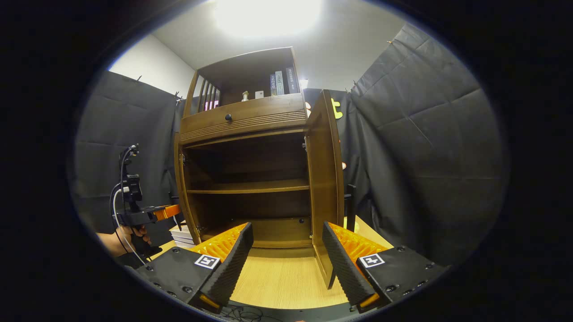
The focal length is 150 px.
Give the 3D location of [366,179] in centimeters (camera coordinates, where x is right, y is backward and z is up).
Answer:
(67.8, -110.6, -14.7)

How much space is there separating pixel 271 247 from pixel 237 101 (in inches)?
39.72

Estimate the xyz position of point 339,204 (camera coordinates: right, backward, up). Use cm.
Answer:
(7.8, -20.0, -6.9)

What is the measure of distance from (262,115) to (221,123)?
0.554ft

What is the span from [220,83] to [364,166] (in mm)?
1366

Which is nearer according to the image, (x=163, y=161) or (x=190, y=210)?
(x=190, y=210)

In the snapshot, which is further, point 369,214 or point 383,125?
point 369,214

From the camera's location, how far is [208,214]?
67.0cm

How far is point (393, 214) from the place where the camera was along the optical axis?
0.742 m

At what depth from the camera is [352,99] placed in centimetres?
124.3

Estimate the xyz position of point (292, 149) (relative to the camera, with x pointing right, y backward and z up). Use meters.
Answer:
(0.032, -0.846, 0.100)

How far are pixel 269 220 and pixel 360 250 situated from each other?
2.842 feet

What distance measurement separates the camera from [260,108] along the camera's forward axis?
1.635ft

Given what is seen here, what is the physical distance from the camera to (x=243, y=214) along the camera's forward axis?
0.910 metres

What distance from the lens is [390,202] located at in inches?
30.94

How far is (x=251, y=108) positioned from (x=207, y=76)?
0.576 m

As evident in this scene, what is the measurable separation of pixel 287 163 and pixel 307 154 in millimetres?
379

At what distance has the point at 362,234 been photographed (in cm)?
62.0

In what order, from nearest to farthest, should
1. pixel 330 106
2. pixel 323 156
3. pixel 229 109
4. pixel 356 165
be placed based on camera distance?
pixel 330 106, pixel 323 156, pixel 229 109, pixel 356 165

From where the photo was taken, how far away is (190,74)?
127.6 cm

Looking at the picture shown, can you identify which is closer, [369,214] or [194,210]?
[194,210]

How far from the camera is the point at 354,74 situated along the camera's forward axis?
134.1 cm

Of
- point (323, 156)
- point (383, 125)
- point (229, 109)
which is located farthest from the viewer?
point (383, 125)
